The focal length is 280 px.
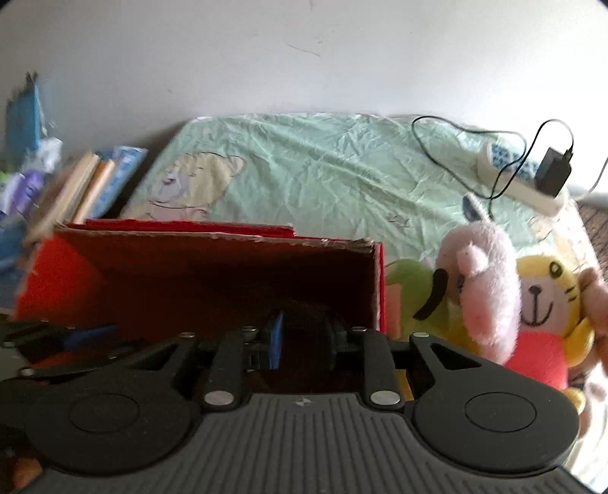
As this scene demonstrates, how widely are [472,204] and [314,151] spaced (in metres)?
0.260

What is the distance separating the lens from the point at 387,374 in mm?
65

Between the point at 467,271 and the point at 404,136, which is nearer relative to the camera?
the point at 467,271

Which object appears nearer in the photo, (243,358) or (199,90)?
(243,358)

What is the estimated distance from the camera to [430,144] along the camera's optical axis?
42.4cm

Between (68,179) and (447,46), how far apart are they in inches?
28.05

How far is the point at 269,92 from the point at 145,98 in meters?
0.282

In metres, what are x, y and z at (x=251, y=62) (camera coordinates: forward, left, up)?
(0.423, 0.094, 0.326)

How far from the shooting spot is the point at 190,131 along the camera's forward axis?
19.32 inches

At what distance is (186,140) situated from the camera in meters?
0.474

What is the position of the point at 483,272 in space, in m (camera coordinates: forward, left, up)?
(0.159, -0.118, -0.018)

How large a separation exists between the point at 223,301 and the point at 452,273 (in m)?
0.210

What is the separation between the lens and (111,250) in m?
0.208

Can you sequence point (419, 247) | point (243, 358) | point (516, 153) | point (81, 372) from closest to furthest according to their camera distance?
point (243, 358)
point (81, 372)
point (419, 247)
point (516, 153)

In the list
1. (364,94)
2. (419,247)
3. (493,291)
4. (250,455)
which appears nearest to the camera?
(250,455)

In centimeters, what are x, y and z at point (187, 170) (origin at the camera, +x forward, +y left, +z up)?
(41.9, 18.8, 12.1)

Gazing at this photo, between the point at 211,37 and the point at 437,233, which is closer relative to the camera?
the point at 437,233

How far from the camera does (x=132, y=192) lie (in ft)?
1.592

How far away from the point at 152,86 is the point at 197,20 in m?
0.177

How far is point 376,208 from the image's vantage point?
0.349 metres

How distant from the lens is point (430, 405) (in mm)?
50

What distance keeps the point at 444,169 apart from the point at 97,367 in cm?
46.7

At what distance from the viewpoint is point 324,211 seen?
0.352 m
